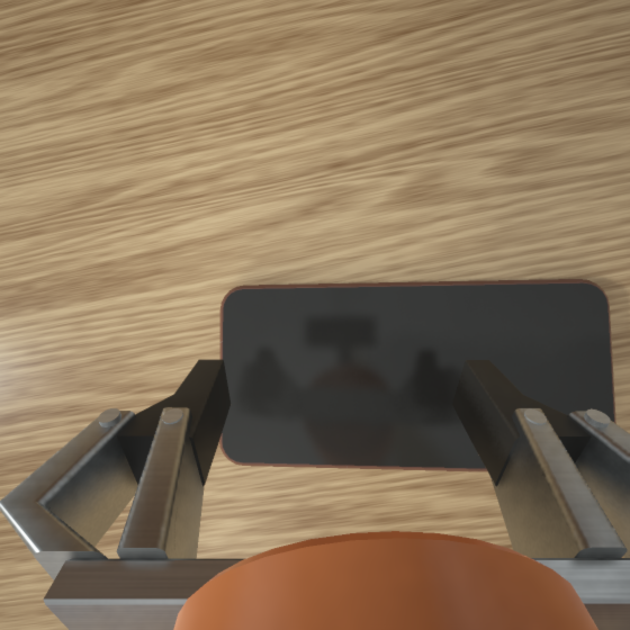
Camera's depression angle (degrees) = 85
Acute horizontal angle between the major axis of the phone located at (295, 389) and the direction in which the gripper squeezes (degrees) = 1
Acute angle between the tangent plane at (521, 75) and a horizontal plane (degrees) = 0
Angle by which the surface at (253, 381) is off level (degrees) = 0
